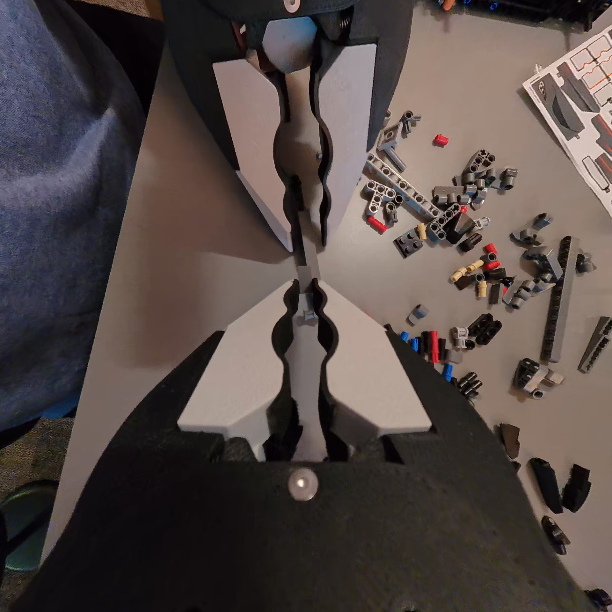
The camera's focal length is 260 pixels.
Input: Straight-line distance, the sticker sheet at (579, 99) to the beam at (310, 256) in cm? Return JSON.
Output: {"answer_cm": 27.6}
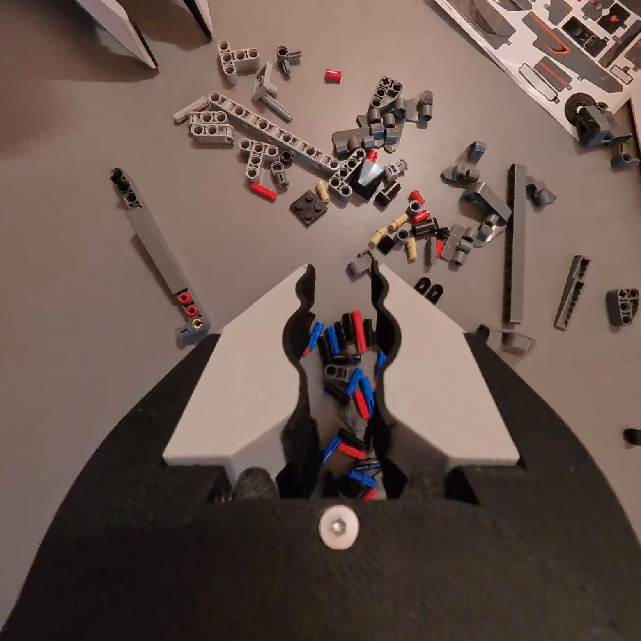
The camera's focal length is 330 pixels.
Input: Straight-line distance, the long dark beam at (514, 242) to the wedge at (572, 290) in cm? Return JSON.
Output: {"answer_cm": 4.7}
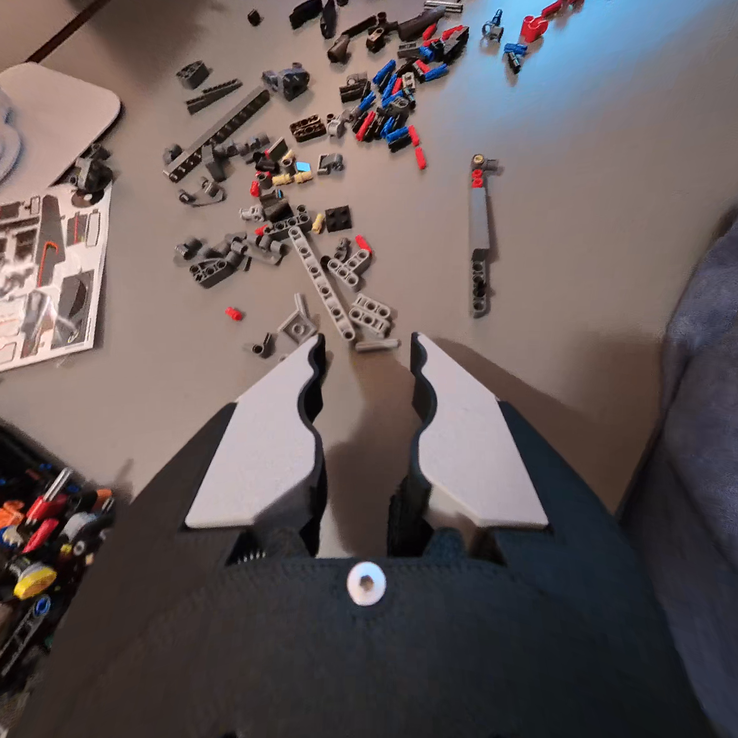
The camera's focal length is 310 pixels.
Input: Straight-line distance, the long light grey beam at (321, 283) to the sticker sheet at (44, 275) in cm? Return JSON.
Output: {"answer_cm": 20.3}
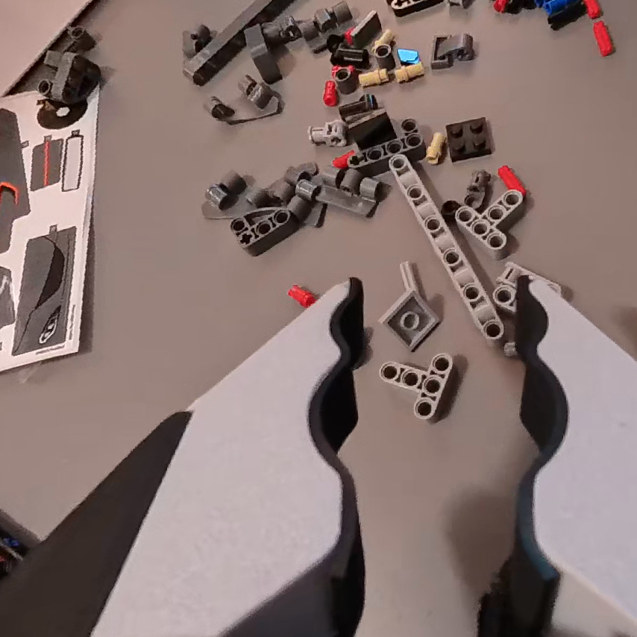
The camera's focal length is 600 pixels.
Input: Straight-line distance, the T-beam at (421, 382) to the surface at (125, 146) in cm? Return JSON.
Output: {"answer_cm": 18.6}
